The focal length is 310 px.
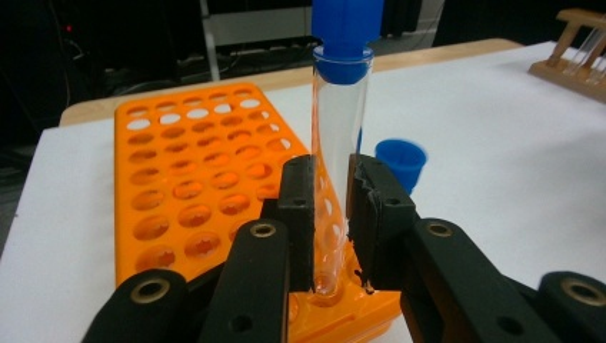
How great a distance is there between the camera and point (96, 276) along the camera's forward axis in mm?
196

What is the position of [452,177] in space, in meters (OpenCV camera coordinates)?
(0.133, 0.005, 0.276)

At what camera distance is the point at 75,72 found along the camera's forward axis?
118.2 cm

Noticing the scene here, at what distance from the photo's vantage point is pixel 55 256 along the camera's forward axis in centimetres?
20.5

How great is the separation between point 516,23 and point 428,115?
1.157 meters

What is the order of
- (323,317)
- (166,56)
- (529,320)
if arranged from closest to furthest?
(529,320), (323,317), (166,56)

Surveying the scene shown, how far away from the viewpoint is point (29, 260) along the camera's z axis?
20.3cm

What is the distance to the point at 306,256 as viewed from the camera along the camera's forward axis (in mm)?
83

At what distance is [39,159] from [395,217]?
0.336 m

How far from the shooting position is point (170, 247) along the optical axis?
156 mm

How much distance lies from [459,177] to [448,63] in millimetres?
284

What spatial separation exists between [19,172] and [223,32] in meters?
1.069

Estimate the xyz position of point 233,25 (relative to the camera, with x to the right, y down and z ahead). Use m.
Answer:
(-0.356, -0.754, 1.582)

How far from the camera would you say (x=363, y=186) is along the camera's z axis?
8.1 centimetres

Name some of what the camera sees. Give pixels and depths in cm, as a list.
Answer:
- orange rack [193,165]: 20.8 cm
- blue cap [345,69]: 6.1 cm

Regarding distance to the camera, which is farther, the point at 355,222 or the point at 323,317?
the point at 323,317

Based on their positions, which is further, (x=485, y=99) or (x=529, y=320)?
(x=485, y=99)

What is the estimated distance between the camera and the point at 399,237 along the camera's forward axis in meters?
0.076
